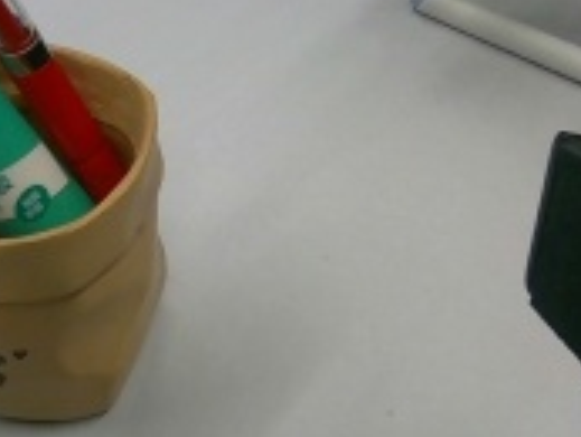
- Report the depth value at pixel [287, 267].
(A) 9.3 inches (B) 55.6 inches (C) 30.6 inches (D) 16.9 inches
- (A) 9.3 inches
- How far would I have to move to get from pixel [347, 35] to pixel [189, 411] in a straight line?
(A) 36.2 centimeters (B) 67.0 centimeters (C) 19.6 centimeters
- (C) 19.6 centimeters
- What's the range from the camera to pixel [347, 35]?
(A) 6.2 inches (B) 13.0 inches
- (B) 13.0 inches
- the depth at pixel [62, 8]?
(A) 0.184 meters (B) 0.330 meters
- (B) 0.330 meters
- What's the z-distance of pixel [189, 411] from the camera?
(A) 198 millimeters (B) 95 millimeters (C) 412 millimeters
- (A) 198 millimeters
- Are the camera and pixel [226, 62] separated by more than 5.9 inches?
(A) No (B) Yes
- (B) Yes
